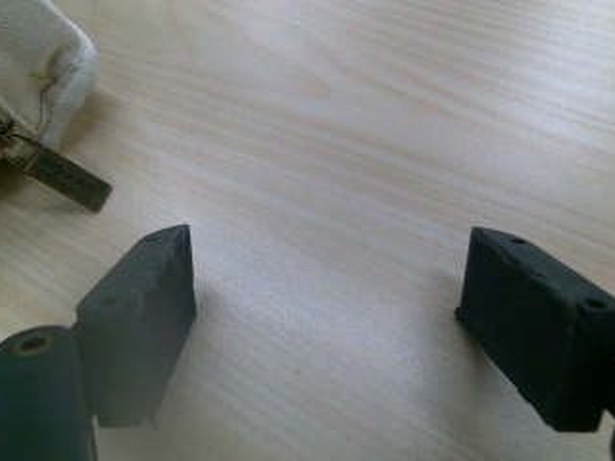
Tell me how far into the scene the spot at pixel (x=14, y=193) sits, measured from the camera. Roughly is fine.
5 inches
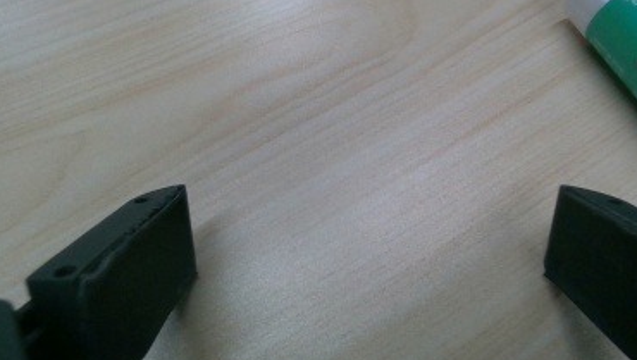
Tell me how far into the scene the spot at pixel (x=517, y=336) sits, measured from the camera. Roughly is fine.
4 inches
